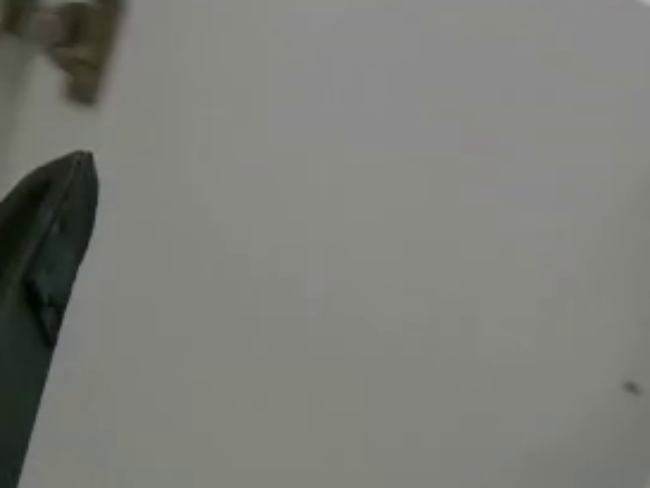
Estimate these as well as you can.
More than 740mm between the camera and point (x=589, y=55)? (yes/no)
No

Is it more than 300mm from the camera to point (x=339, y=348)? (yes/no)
Yes

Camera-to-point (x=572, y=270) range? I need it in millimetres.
415mm

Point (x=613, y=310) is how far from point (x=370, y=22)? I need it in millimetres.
202mm

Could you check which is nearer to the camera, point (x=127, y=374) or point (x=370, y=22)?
Point (x=370, y=22)

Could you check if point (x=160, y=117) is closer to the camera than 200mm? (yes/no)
No

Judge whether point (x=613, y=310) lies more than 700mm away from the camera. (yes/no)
No

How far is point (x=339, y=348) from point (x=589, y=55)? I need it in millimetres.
207mm

